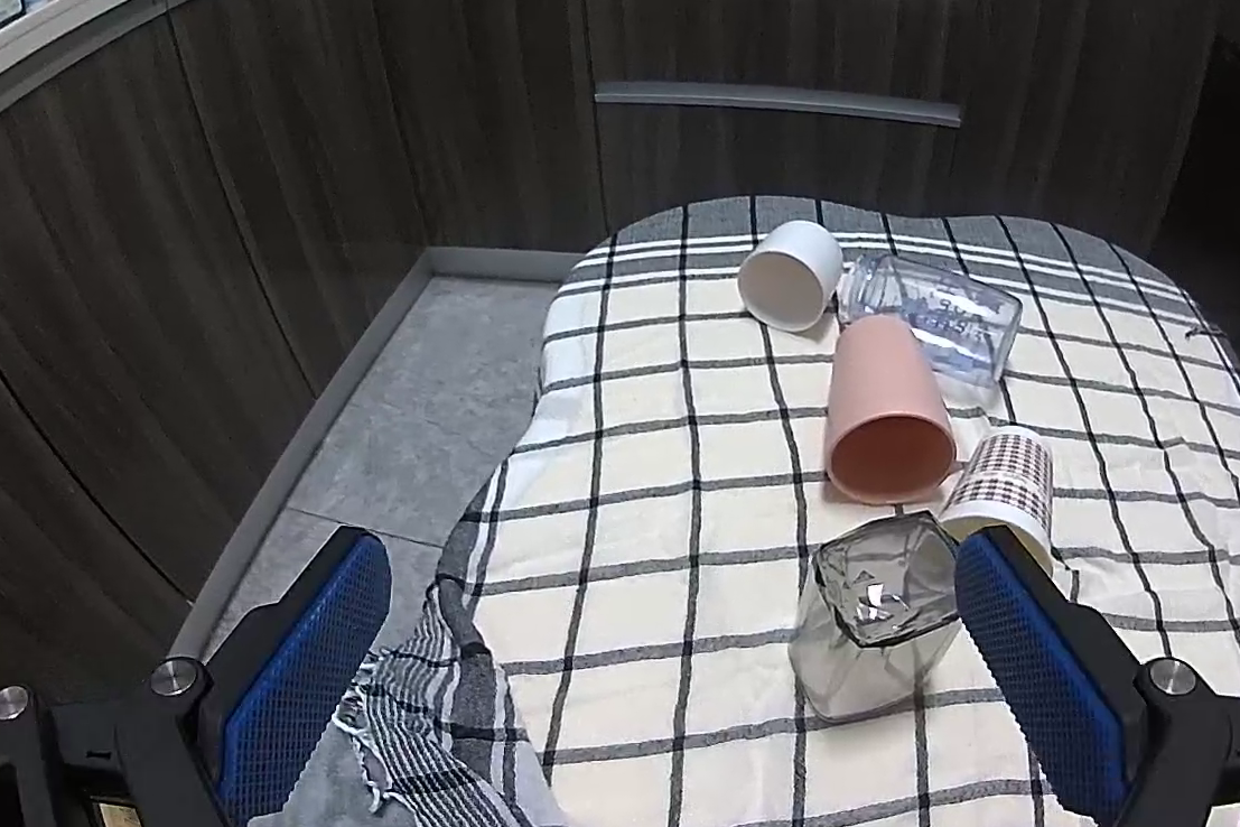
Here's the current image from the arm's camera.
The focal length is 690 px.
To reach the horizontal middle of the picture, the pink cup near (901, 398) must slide left.
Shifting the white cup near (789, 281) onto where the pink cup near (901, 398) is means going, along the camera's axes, 1.6 inches right, 2.9 inches down and 5.2 inches back.
